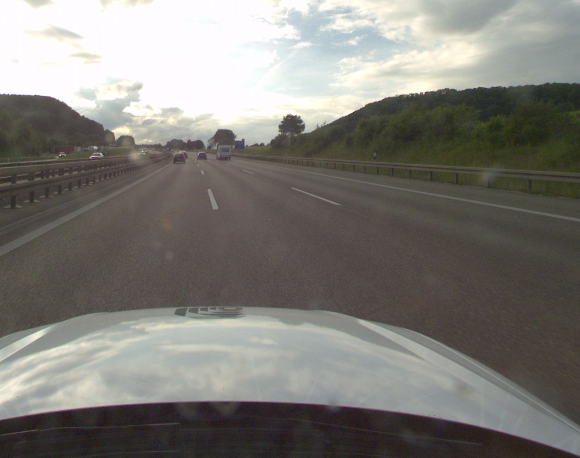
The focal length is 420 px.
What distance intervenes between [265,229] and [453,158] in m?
23.1

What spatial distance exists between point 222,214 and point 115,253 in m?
4.17

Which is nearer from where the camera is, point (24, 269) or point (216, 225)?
point (24, 269)

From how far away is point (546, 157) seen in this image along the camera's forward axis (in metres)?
21.8

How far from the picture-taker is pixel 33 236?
277 inches

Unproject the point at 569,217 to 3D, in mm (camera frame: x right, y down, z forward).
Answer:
(5647, -370, 10266)

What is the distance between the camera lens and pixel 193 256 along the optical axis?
608cm

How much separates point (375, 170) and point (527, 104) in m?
9.03

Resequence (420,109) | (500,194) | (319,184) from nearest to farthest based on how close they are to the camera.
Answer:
1. (500,194)
2. (319,184)
3. (420,109)

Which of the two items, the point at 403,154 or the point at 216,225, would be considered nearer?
the point at 216,225

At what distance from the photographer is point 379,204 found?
1232cm

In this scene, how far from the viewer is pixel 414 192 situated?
15428 millimetres

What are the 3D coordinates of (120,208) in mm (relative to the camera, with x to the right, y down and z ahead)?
(-4580, -466, 10685)

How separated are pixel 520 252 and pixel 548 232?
1.90m

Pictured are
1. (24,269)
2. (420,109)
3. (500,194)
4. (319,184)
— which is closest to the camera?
(24,269)

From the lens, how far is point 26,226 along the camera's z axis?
7945 mm

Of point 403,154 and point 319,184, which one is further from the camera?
point 403,154

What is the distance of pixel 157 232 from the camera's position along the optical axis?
760cm

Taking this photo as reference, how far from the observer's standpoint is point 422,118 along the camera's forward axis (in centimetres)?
3563

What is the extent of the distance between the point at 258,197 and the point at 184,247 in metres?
7.50

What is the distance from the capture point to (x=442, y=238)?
25.6ft

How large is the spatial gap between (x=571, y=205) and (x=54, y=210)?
43.4 feet

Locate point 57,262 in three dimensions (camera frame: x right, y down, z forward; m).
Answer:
(-3.21, 0.50, 5.41)
